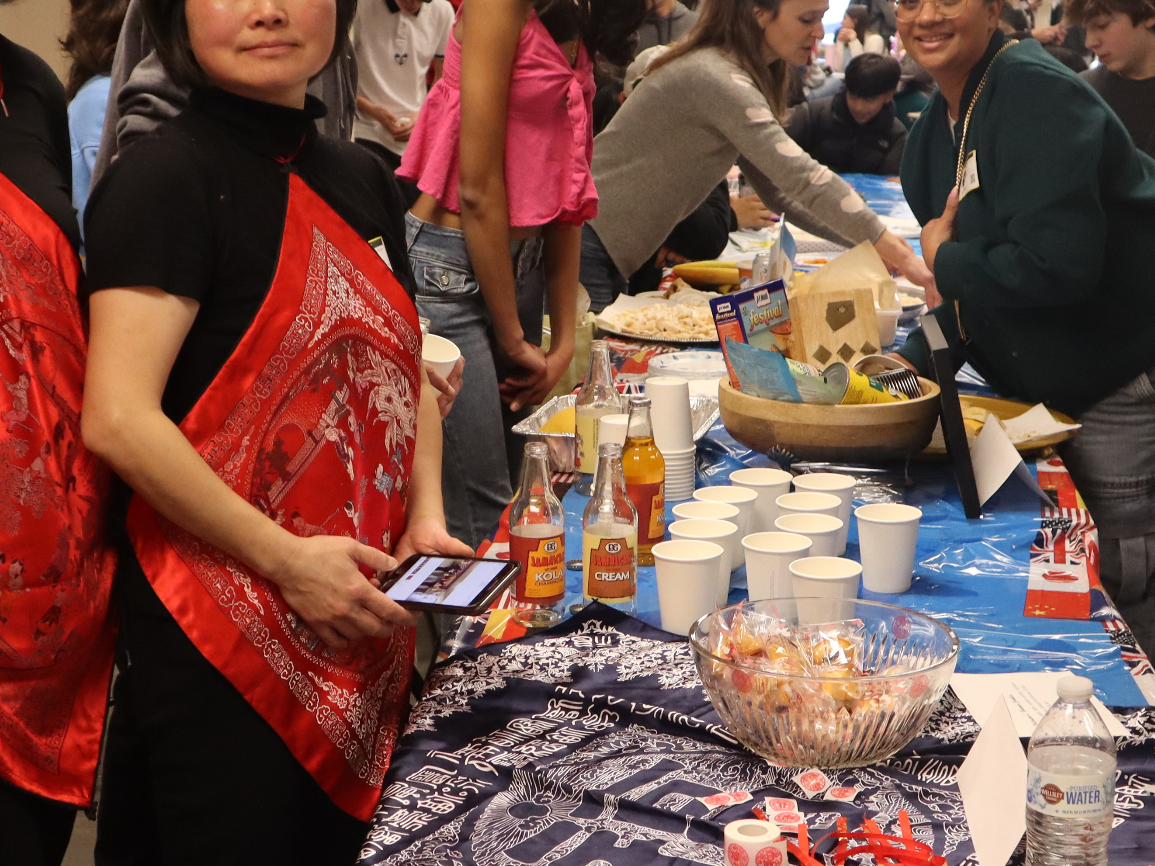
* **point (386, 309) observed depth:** 2.2 meters.
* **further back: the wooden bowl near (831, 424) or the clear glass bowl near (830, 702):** The wooden bowl.
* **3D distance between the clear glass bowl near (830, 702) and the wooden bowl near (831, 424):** 0.8 meters.
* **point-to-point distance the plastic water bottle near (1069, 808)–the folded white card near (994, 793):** 0.1 meters.
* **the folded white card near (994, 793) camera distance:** 1.9 meters.
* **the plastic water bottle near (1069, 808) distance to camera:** 1.7 meters.
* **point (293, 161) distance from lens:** 2.2 meters.
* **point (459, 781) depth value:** 2.0 meters.
